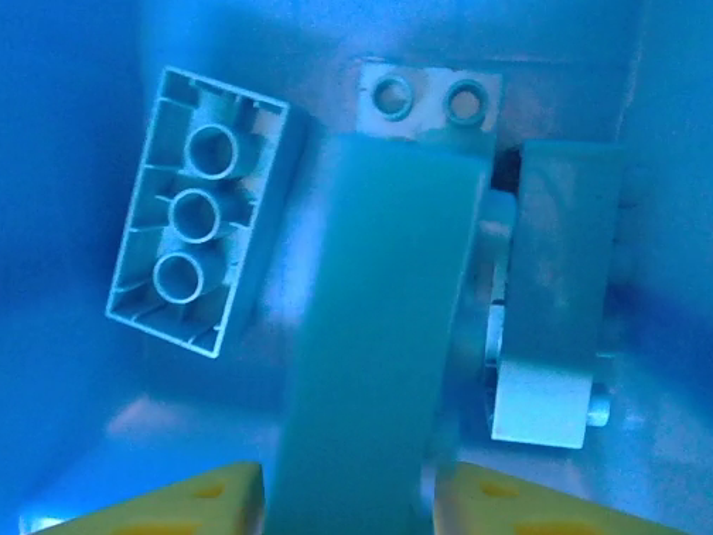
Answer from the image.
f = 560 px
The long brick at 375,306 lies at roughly 8.1cm from the camera.
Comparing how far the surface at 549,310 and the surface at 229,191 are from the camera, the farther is the surface at 229,191.
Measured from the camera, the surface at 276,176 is 13.7cm away.
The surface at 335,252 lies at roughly 8.1cm from the camera.
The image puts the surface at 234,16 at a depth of 14.7cm.
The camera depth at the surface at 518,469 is 15.1cm.
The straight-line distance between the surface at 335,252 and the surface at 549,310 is 5.5cm.
